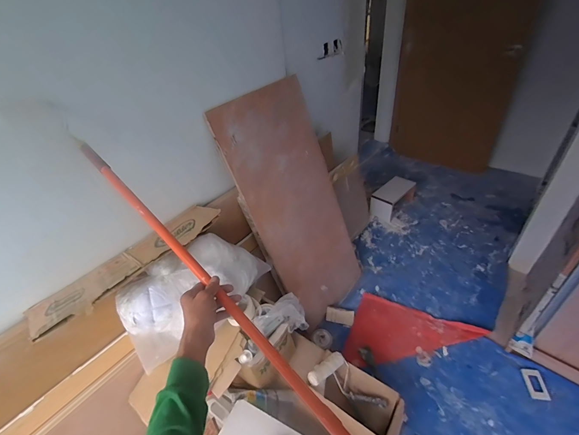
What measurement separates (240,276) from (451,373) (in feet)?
3.89

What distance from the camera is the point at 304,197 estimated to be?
152.3cm

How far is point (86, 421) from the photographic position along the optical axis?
104.5 centimetres

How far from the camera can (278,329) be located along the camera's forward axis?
108.3 centimetres

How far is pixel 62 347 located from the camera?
967mm

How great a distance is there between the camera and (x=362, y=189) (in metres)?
2.20

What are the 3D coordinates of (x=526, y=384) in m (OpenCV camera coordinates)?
(1.105, 0.775, 1.417)

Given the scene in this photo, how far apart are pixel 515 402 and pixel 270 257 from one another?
1.29m

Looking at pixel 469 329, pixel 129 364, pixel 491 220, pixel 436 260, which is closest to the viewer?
pixel 129 364

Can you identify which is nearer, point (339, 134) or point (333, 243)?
point (333, 243)

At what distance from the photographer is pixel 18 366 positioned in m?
0.89

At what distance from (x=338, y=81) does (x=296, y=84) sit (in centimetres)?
59.8

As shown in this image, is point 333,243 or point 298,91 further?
point 333,243

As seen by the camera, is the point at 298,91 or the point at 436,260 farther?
the point at 436,260

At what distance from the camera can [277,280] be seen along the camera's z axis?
1513 mm

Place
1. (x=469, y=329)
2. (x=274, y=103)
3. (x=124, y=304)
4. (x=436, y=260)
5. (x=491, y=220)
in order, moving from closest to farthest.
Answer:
1. (x=124, y=304)
2. (x=274, y=103)
3. (x=469, y=329)
4. (x=436, y=260)
5. (x=491, y=220)

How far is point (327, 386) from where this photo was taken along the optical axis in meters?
1.20

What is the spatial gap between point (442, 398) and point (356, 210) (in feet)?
3.84

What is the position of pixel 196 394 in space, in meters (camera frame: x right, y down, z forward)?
(-0.128, 0.242, 0.402)

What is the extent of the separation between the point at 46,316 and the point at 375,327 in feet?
4.84

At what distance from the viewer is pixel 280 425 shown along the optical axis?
1014 mm

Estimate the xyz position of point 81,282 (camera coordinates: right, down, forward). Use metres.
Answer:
(-0.698, 0.216, 0.958)

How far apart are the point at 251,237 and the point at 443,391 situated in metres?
1.16
